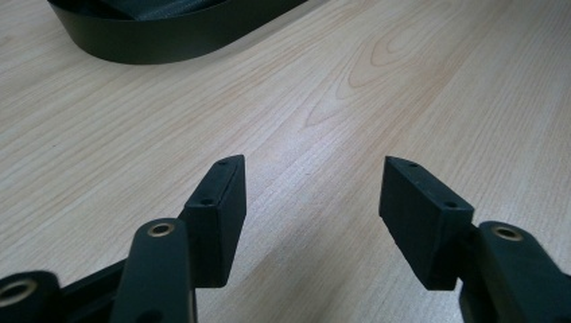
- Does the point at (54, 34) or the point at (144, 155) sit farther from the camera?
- Seen from the camera, of the point at (54, 34) and the point at (144, 155) the further one is the point at (54, 34).
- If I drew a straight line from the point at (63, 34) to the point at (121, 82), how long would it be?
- Measured in 3D, the distance from the point at (63, 34) to the point at (121, 82) is 8.3 centimetres.
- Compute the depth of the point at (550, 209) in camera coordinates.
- The scene depth at the point at (550, 209) is 13.8 centimetres.
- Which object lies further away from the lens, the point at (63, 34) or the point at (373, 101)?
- Of the pair the point at (63, 34) and the point at (373, 101), the one farther out is the point at (63, 34).
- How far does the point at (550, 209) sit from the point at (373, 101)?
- A straight line from the point at (373, 101) to the point at (550, 209) would be 10.2 centimetres long.
